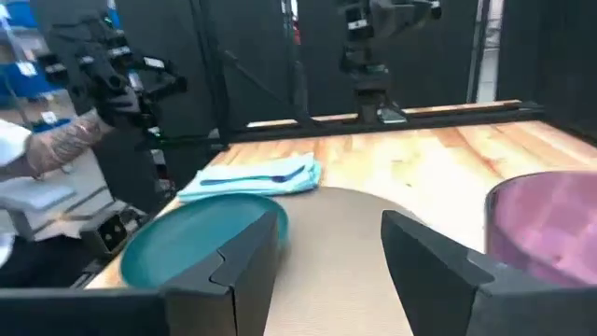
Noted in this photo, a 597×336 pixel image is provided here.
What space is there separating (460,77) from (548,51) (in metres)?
0.356

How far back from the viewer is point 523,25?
1.307 m

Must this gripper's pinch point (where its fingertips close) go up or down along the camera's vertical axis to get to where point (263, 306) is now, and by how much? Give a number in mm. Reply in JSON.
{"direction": "down", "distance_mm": 18}

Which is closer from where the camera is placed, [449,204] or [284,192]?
[449,204]

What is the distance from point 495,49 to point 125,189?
8.029ft

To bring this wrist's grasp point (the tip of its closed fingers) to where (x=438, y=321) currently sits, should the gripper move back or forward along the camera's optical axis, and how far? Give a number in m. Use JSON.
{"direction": "back", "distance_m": 0.039}

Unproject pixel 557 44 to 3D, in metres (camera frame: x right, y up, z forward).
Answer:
(1.124, 0.547, 1.307)

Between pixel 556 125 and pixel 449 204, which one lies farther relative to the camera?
pixel 556 125

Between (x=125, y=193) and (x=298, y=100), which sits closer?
(x=298, y=100)

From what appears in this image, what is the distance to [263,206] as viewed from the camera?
0.427m

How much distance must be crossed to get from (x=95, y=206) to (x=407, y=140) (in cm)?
256.2

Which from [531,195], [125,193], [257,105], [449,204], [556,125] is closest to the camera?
[531,195]

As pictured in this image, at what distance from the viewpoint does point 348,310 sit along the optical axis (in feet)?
0.925

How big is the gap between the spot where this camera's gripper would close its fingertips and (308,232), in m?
0.296

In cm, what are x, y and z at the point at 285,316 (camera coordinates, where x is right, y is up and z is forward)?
(-1.3, -13.9, 28.5)

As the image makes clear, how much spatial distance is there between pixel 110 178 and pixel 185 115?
136.0 centimetres

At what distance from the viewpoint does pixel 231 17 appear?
1.445 meters

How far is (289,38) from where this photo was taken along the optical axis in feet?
4.673

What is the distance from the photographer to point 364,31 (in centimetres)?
52.6

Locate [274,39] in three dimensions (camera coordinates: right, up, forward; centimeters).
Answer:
(-11.9, 62.4, 144.8)

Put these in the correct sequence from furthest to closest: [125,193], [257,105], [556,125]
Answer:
1. [125,193]
2. [257,105]
3. [556,125]

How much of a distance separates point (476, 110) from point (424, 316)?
791mm

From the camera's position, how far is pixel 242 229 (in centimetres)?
41.2

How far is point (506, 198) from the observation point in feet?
0.501

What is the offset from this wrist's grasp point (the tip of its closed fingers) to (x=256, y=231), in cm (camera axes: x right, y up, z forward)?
(-2.3, 0.1, -2.3)

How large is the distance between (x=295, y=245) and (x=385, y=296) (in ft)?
0.421

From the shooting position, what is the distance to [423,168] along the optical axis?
20.69 inches
